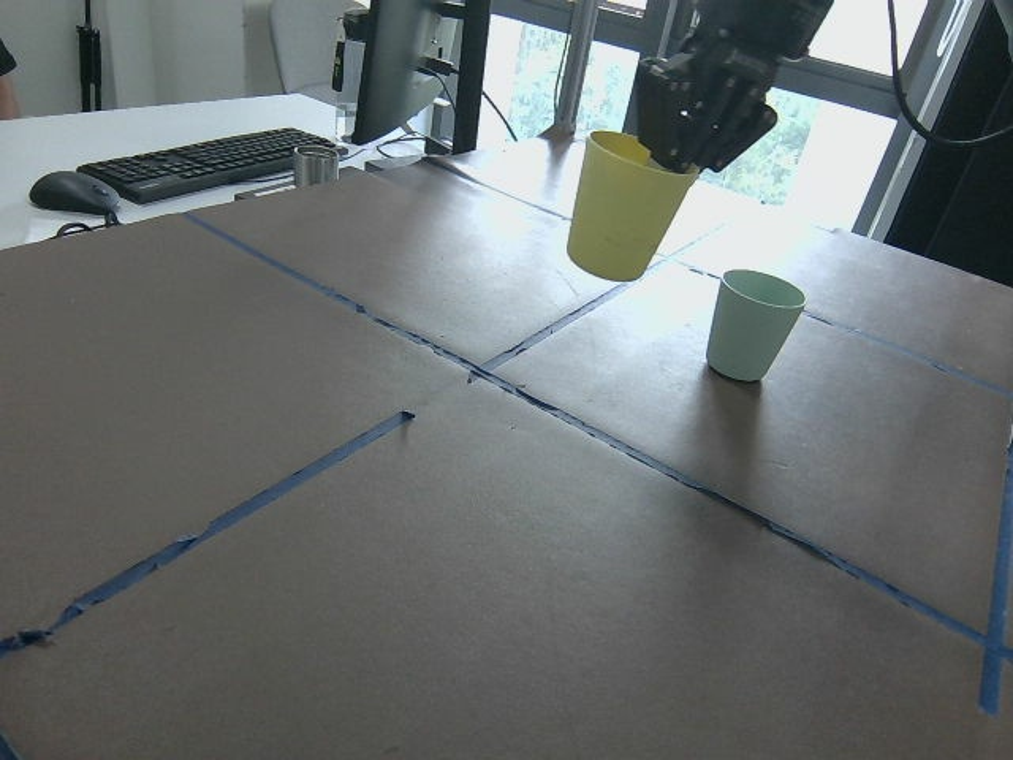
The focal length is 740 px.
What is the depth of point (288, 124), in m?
1.402
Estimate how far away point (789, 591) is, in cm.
45.6
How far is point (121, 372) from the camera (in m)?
0.528
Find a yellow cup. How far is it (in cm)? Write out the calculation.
Location: (627, 205)
Edge pixels: (578, 186), (663, 232)
Span in the image = sqrt((663 - 578)**2 + (232 - 186)**2) = 97 px
Physical span ~ 7.7 cm
Depth = focal length * physical span / span in the image = 740 * 7.7 / 97 = 58.7 cm
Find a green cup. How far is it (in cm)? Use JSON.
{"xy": [757, 307], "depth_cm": 62.6}
